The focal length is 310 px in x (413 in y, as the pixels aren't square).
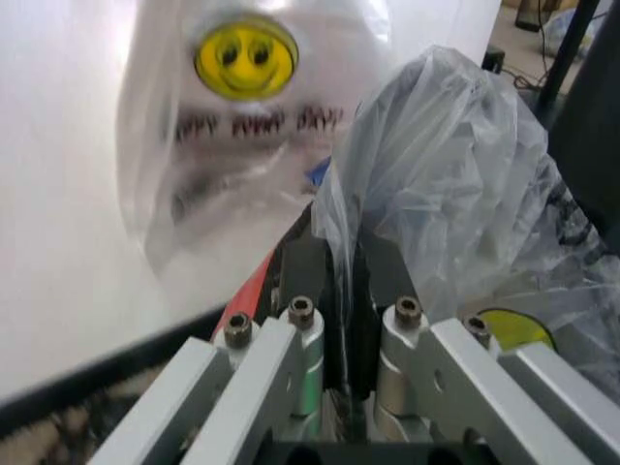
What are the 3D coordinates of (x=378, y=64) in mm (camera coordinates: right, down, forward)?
(81, -148, 360)

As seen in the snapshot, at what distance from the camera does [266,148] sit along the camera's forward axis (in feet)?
1.297

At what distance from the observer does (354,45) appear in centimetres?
34.8

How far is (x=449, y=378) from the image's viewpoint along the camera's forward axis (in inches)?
2.71

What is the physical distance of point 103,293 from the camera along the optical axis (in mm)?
411

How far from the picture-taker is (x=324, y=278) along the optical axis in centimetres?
10.4

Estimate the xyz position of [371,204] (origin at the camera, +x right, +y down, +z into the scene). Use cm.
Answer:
(3.0, -1.1, 14.8)

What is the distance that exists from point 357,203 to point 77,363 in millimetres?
485

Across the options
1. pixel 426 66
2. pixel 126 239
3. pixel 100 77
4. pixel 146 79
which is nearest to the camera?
pixel 426 66

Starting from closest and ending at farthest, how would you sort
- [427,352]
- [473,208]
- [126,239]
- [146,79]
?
[427,352] < [473,208] < [146,79] < [126,239]

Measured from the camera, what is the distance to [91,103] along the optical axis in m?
0.315

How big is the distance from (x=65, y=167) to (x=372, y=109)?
1.131ft

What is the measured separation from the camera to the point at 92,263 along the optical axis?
0.387 metres

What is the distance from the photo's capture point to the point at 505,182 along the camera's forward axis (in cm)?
17.8

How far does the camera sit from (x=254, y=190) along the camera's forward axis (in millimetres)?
420

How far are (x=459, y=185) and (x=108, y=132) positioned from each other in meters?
0.346

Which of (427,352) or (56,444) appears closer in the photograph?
(427,352)

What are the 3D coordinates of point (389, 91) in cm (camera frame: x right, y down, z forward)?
(3.6, -4.7, 13.7)

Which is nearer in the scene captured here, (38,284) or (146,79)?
(146,79)

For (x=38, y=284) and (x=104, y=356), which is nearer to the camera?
(x=38, y=284)

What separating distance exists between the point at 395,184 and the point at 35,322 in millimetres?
454

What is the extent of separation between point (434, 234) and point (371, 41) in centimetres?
24.1

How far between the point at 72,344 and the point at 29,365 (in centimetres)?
4.8
